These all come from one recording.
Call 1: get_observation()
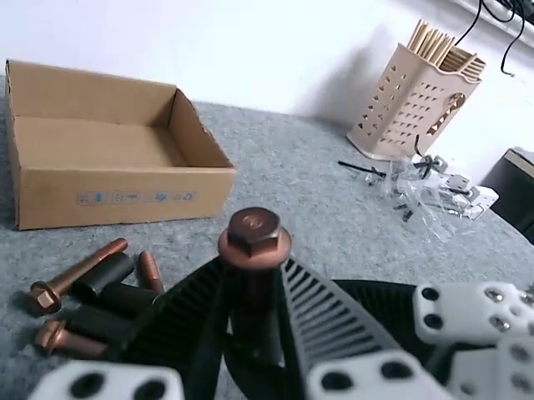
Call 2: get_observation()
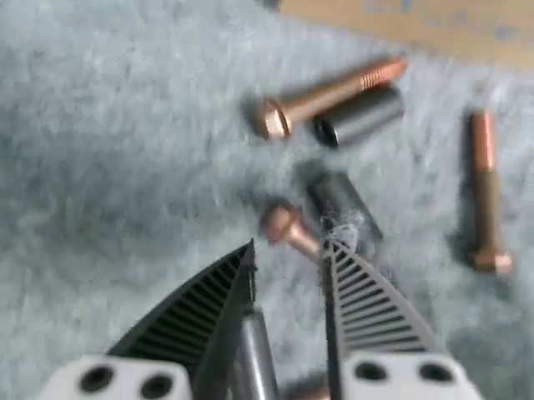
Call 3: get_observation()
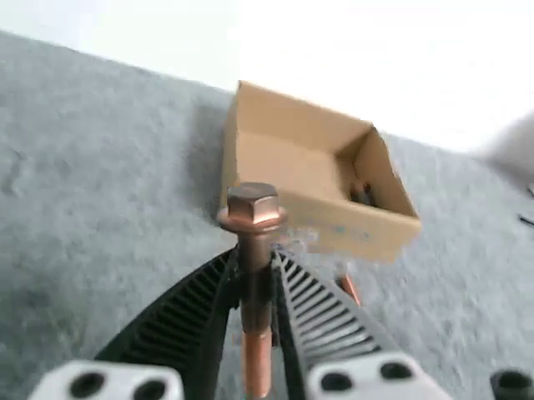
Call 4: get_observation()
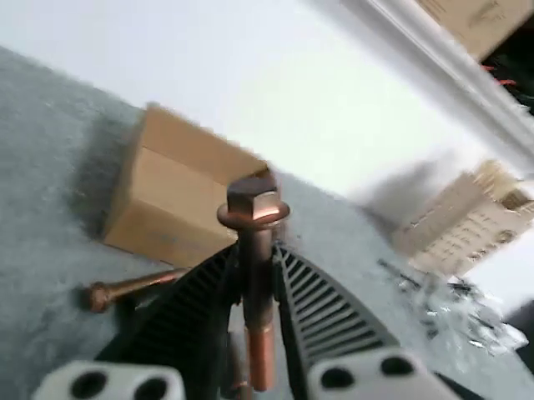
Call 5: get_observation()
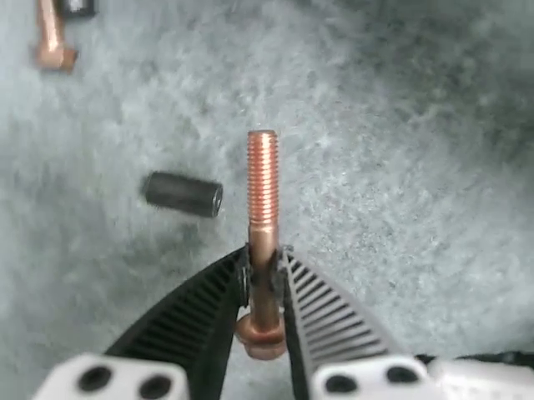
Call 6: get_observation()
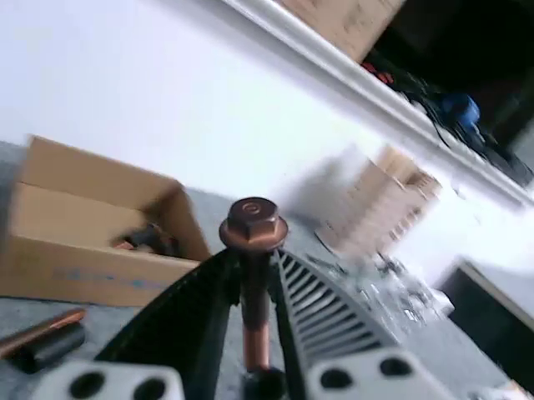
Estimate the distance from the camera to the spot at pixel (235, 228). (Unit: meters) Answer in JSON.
{"result_m": 0.118}
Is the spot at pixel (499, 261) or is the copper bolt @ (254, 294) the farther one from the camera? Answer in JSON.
{"result": "spot at pixel (499, 261)"}
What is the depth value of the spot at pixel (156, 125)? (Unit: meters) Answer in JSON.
{"result_m": 0.470}
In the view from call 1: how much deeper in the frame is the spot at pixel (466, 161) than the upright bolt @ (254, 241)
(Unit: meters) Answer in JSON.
{"result_m": 0.860}
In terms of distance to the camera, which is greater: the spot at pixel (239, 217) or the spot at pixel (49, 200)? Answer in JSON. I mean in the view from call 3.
{"result": "spot at pixel (49, 200)"}
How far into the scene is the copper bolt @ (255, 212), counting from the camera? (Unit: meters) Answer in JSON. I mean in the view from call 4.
{"result_m": 0.100}
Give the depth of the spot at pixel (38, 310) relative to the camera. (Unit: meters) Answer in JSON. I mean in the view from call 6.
{"result_m": 0.254}
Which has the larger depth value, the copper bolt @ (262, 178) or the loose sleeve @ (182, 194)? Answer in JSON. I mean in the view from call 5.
{"result": "loose sleeve"}
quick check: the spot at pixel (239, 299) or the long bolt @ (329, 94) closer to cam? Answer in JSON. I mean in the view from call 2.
{"result": "spot at pixel (239, 299)"}
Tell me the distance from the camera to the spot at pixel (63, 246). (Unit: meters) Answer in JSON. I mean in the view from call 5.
{"result_m": 0.214}
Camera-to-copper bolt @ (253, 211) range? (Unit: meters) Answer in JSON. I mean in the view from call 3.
{"result_m": 0.098}
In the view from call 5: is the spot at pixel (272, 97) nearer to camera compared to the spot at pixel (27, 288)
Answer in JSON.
{"result": true}
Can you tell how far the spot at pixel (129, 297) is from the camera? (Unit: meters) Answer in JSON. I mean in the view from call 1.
{"result_m": 0.220}
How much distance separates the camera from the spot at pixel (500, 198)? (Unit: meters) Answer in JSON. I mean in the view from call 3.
{"result_m": 0.489}
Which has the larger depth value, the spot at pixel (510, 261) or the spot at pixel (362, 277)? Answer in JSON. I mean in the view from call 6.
{"result": "spot at pixel (510, 261)"}
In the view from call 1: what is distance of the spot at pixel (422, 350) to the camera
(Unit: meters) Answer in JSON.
{"result_m": 0.118}
